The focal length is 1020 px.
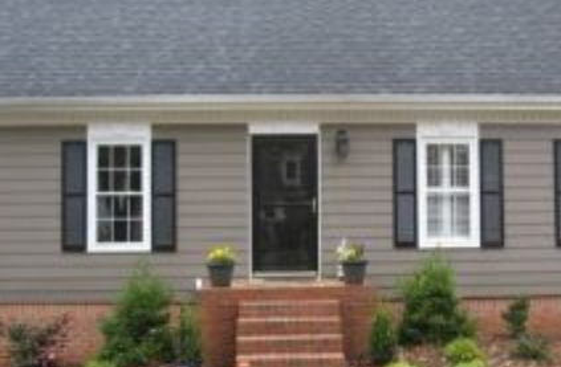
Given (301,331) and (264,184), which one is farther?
(264,184)

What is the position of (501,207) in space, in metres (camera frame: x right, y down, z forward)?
(3.09, 0.33, 14.15)

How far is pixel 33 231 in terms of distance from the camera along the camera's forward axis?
1407 centimetres

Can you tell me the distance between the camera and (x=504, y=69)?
1461cm

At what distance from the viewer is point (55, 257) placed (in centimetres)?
1406

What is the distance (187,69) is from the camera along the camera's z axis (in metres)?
14.6

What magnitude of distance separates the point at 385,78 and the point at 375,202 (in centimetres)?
175

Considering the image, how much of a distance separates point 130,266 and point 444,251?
4322mm

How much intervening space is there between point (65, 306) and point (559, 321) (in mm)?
6799

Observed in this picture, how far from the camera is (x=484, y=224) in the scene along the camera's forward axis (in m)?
14.1

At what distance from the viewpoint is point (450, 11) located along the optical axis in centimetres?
1608

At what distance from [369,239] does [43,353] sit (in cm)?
454

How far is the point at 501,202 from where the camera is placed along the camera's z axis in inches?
557

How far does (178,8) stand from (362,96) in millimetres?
3872

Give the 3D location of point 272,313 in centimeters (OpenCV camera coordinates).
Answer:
(-10, 157, 1234)

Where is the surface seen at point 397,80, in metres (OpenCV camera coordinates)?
(1.63, -1.45, 14.24)

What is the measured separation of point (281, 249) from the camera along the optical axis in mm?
14334

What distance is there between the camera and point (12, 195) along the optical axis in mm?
14120

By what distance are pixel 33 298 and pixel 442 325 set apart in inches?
218
